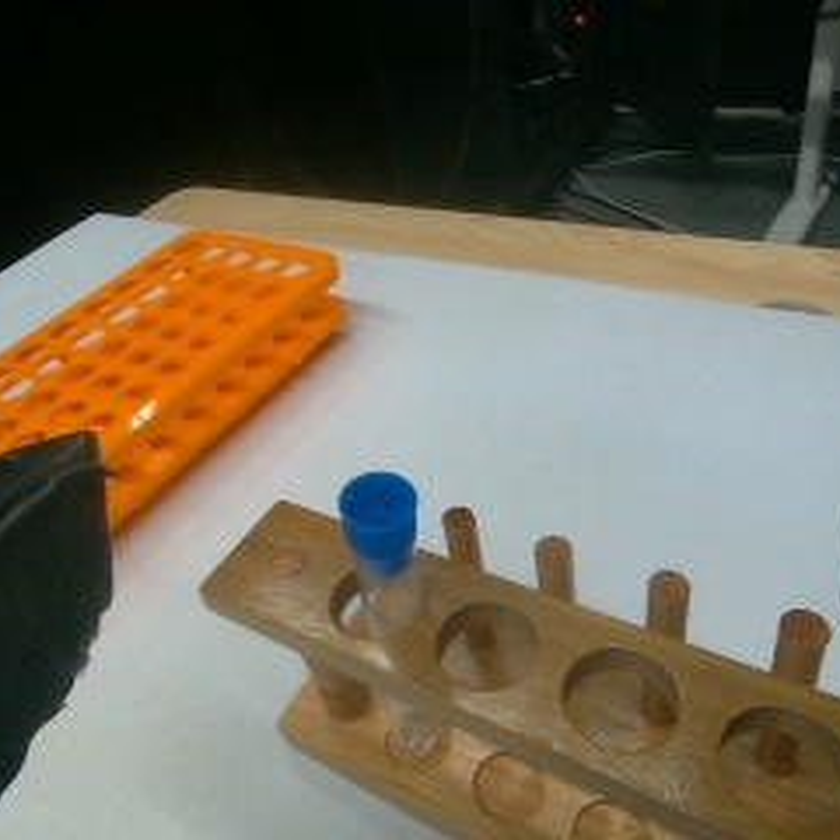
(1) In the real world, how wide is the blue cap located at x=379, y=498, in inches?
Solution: 0.5 in.
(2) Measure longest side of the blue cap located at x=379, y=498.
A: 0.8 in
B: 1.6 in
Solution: A
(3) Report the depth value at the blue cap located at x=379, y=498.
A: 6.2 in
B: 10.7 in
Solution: A
